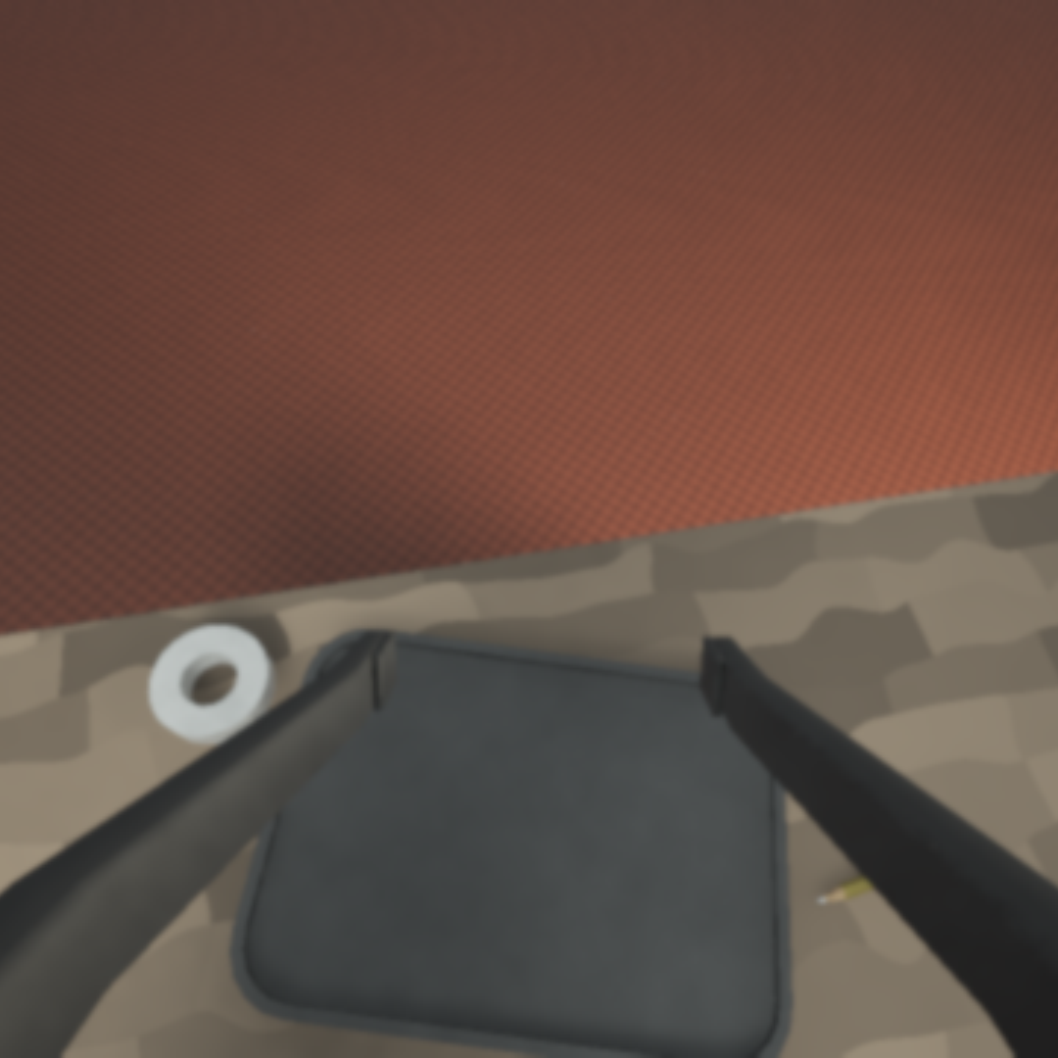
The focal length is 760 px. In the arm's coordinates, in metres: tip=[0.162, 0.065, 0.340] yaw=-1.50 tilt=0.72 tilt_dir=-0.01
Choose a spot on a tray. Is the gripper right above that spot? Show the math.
Tray: at (527, 865)
Where the gripper would land if it went straight down: (512, 830)
Gap right in the image ≈ 0.010 m
Gap up in the image ≈ -0.018 m
Image right, in the arm's axes = (cos(yaw), sin(yaw)) = (cos(-1.50), sin(-1.50)) = (0.071, -0.997)
Image up, in the arm's axes = (-sin(yaw), cos(yaw)) = (0.997, 0.071)
Move = gap right × image right + gap up × image up = 0.010 × (0.071, -0.997) + (-0.018) × (0.997, 0.071) = (-0.017, -0.011) m
New position = tip + move = (0.162, 0.065) + (-0.017, -0.011) = (0.145, 0.054) m
Length of the move = √((-0.017)² + (-0.011)²) = 0.02025 m
Lined up (within 0.02 m)? 0.02025 ≥ 0.02, so no
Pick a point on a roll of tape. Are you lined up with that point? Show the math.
Roll of tape: at (192, 662)
Where the gripper would land if it went straight down: (512, 830)
Gap right in the image ≈ -0.189 m
Gap up in the image ≈ 0.085 m
Image right, in the arm's axes = (cos(yaw), sin(yaw)) = (cos(-1.50), sin(-1.50)) = (0.071, -0.997)
Image up, in the arm's axes = (-sin(yaw), cos(yaw)) = (0.997, 0.071)
Move = gap right × image right + gap up × image up = -0.189 × (0.071, -0.997) + 0.085 × (0.997, 0.071) = (0.071, 0.194) m
New position = tip + move = (0.162, 0.065) + (0.071, 0.194) = (0.233, 0.259) m
Length of the move = √(0.071² + 0.194²) = 0.207 m
Lined up (within 0.02 m)? 0.207 ≥ 0.02, so no
